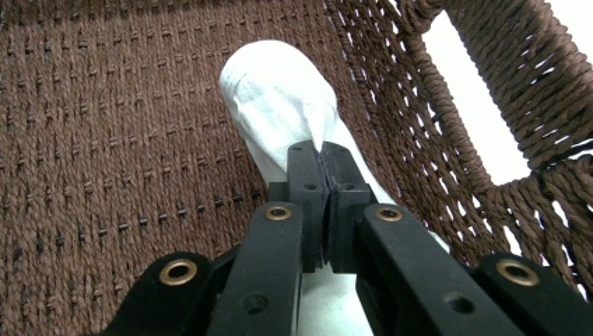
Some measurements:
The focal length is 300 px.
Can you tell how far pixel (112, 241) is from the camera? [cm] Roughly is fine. 16 cm
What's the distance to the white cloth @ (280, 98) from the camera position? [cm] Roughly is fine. 13 cm
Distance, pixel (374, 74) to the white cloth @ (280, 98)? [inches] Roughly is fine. 4 in
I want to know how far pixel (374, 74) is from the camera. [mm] 198 mm
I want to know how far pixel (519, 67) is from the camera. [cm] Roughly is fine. 10 cm
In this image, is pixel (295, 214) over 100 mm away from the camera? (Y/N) N
